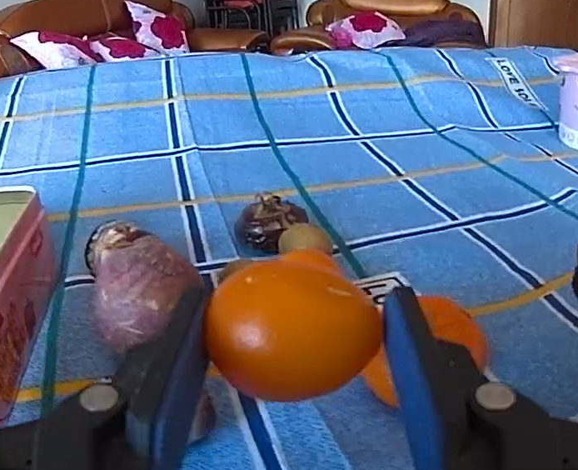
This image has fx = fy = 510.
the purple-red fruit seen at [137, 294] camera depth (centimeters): 18
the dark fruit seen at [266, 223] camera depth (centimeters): 27
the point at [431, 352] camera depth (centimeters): 9
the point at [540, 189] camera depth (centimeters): 34
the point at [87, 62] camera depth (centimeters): 212
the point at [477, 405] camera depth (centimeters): 8
